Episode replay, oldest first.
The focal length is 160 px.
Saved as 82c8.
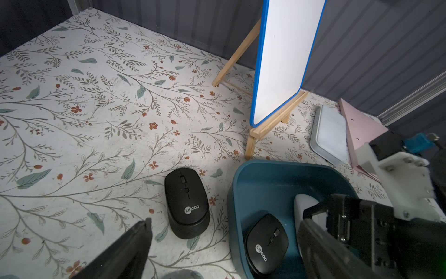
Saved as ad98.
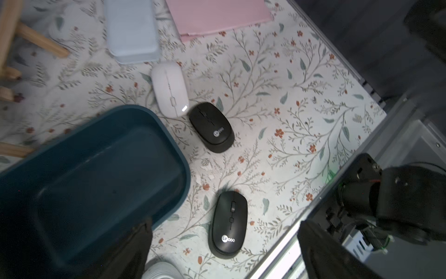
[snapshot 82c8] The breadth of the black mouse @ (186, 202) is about 58 millimetres.
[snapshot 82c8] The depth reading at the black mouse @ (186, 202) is 222 millimetres.
